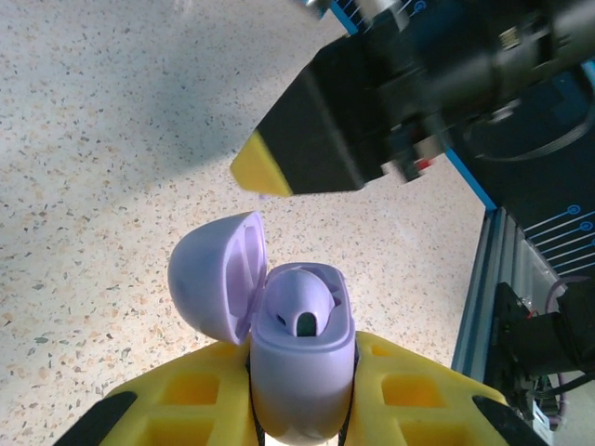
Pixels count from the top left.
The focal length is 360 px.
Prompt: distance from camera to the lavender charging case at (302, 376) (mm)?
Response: Close to 61 millimetres.

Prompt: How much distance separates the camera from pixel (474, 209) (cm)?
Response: Depth: 57.4 centimetres.

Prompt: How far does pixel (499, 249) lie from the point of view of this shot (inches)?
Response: It's roughly 22.3 inches from the lens.

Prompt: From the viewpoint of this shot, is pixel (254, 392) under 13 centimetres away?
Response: Yep.

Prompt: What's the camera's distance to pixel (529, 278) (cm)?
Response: 58.5 centimetres.

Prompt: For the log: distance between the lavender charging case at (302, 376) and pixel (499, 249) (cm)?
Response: About 59.6 centimetres, straight-line.

